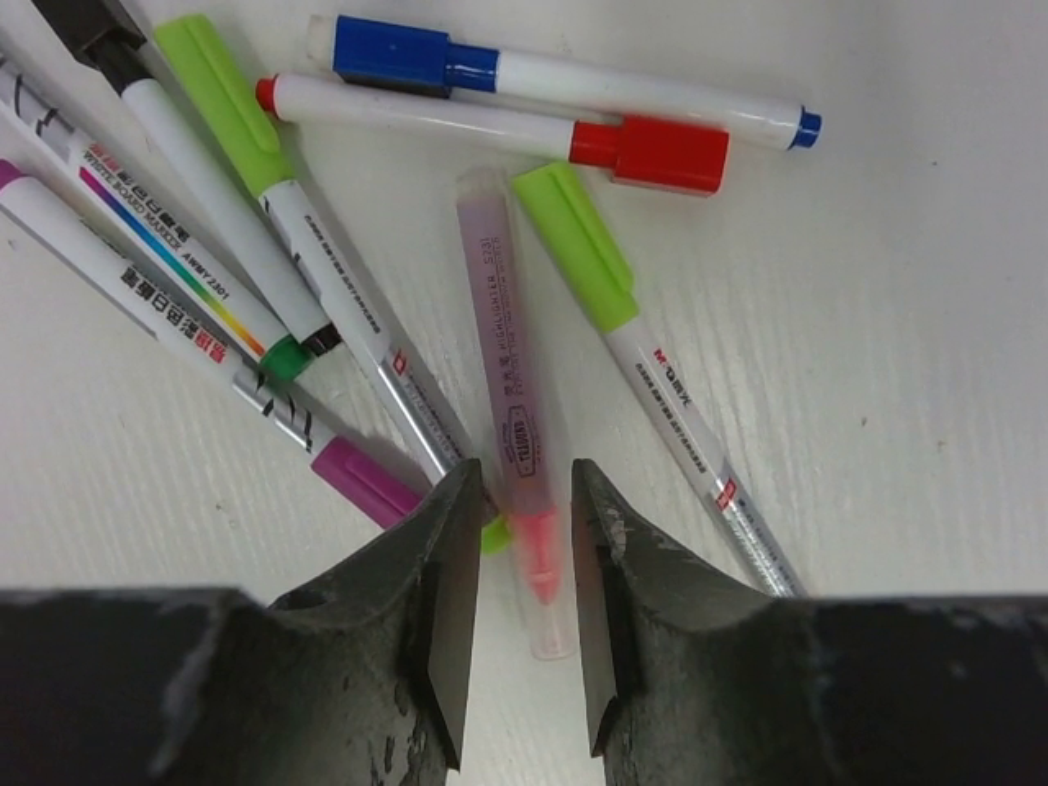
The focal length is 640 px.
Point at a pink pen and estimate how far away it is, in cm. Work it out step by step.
Pixel: (533, 511)
Opposite edges: (473, 170), (557, 657)
Size in the image = sqrt((557 - 473)^2 + (657 - 170)^2) = 494 px
Actual size: about 12.5 cm
Distance = focal length * actual size / size in the image = 640 * 12.5 / 494 = 16.2 cm
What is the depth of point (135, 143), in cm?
14.8
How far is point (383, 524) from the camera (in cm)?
15.6
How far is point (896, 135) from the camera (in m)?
0.145
